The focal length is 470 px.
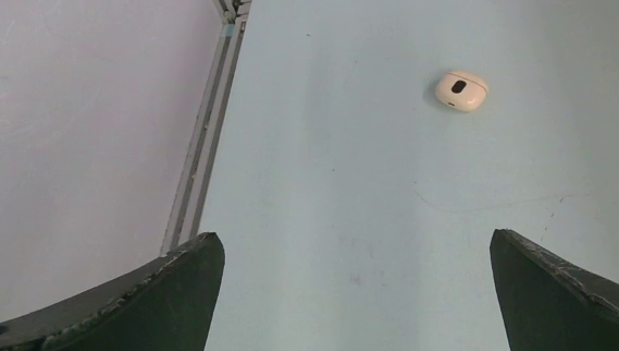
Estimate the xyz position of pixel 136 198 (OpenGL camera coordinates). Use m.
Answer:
(-0.187, -0.026, -0.532)

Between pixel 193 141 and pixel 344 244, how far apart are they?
11.32 inches

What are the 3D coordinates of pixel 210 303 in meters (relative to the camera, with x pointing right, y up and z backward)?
(-0.029, -0.038, -0.144)

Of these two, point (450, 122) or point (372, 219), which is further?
point (450, 122)

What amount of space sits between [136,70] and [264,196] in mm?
207

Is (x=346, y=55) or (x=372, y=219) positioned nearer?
(x=372, y=219)

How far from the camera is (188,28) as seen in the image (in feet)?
2.186

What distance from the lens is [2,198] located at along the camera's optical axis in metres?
0.381

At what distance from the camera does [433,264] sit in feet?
1.372

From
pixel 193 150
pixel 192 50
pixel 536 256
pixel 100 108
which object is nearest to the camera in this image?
pixel 536 256

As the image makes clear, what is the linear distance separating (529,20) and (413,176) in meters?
0.267

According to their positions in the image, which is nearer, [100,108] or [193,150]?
[100,108]

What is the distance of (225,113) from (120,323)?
0.522m

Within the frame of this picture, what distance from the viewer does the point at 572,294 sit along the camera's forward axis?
0.282ft

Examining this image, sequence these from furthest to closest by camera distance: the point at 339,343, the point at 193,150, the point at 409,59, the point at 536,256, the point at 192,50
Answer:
the point at 192,50 → the point at 193,150 → the point at 409,59 → the point at 339,343 → the point at 536,256

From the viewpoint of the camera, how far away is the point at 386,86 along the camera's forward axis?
0.554 m

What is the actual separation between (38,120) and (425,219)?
1.153 feet

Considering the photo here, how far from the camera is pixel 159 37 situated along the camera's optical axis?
1.967 feet

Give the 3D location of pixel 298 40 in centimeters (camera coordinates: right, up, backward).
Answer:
(-1.3, 18.2, -64.1)

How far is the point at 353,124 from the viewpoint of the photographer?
0.535m

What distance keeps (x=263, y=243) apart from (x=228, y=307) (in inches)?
2.75

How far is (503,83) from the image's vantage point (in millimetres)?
512

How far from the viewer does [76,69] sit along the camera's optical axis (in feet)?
1.517
